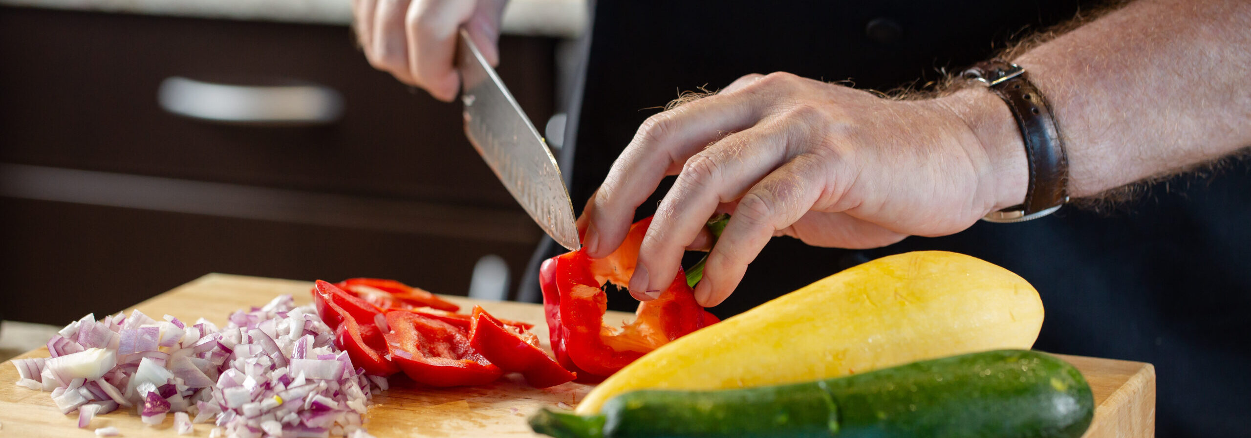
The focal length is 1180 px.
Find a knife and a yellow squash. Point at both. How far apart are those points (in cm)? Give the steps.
Knife: pixel (514, 146), depth ≈ 55.3 cm
Yellow squash: pixel (847, 327), depth ≈ 40.5 cm
Offset across the image ≈ 14.7 cm
Depth offset = 55.3 - 40.5 = 14.8 cm
Total distance = sqrt(offset across the image^2 + depth offset^2) = sqrt(14.7^2 + 14.8^2) = 20.9 cm
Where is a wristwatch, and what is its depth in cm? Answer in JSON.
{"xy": [1032, 137], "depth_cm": 48.1}
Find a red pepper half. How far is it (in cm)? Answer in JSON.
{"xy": [592, 304], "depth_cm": 51.2}
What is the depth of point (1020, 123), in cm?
48.0
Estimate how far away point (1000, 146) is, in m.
0.479
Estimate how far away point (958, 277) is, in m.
0.431
